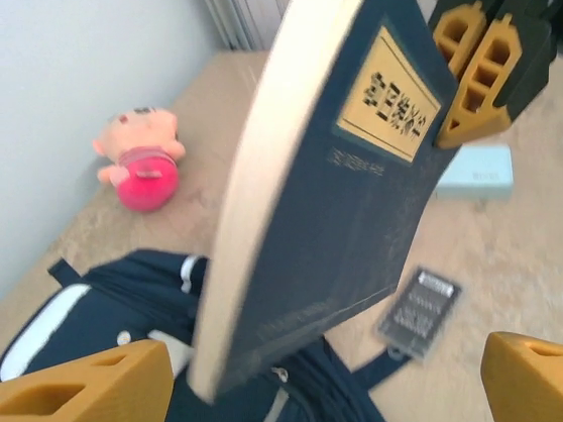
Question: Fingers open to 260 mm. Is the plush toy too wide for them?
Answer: No.

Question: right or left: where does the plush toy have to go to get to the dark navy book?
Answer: Right.

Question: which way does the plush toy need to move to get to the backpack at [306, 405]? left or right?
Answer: Right.

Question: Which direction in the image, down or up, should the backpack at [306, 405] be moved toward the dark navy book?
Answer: Up.

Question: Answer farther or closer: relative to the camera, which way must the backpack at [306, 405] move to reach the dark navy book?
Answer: Closer.

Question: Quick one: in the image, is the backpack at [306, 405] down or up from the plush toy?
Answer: Down.

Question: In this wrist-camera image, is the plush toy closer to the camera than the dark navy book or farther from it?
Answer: Farther.

